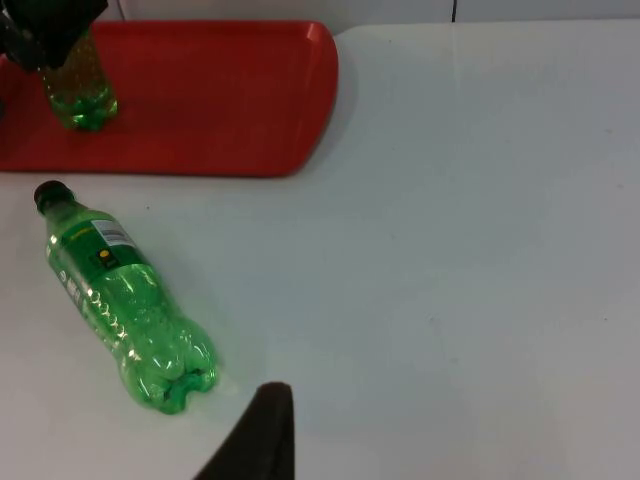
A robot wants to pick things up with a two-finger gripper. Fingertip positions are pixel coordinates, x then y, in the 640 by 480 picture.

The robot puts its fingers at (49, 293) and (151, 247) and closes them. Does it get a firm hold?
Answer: Yes

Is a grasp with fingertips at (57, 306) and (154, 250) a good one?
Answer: Yes

